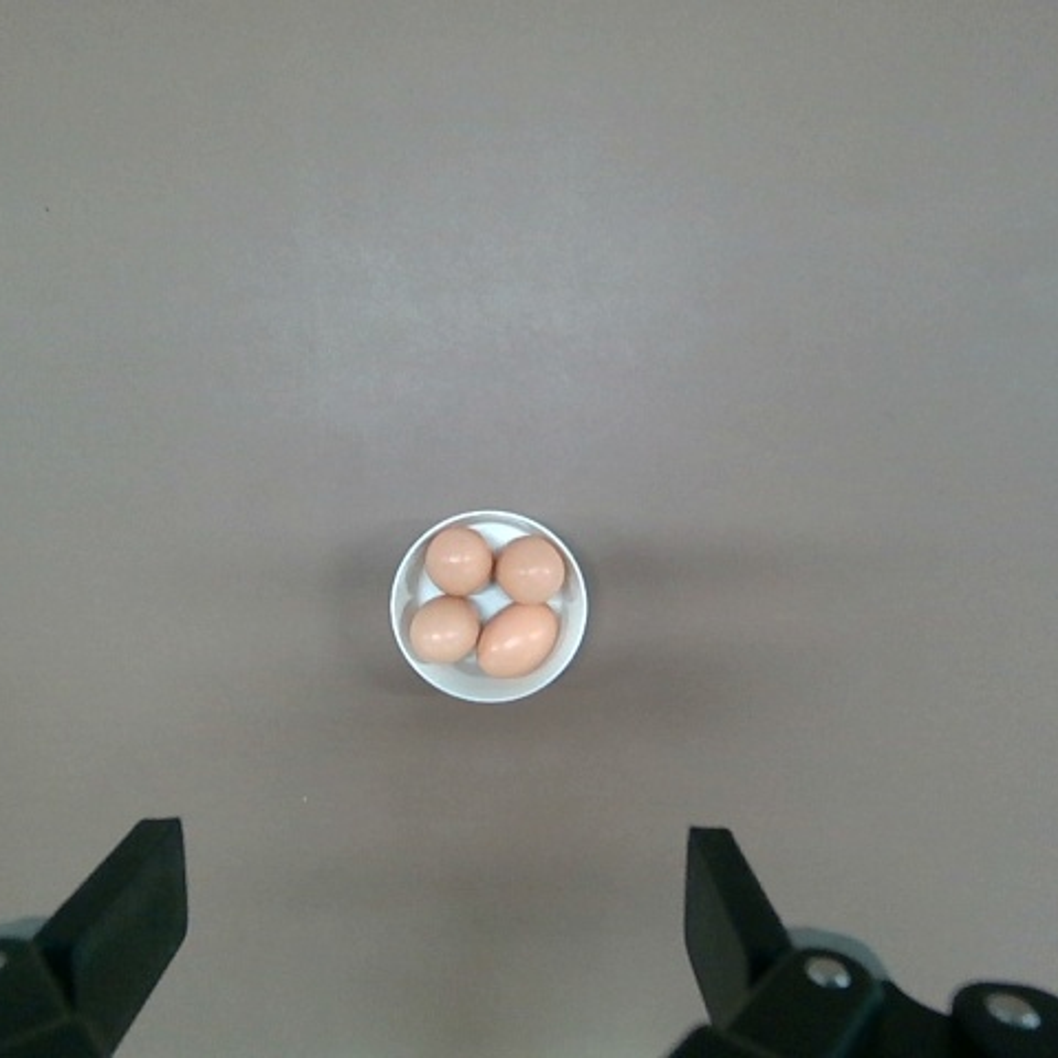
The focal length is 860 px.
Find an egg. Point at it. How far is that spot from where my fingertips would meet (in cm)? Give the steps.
Where the fingertips would meet: pixel (443, 843), depth ≈ 16.4 cm
Egg: pixel (516, 640), depth ≈ 51.3 cm
Forward = object depth - fingertip depth = 51.3 - 16.4 = 34.9 cm
Right of the fingertips ≈ 2.1 cm
Down from the fingertips ≈ 0.5 cm
Straight-line distance = √(forward² + right² + down²) = √(34.9² + 2.1² + 0.5²) = 35.0 cm
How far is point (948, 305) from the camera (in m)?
0.537
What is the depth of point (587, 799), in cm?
58.3
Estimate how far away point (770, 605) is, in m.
0.564
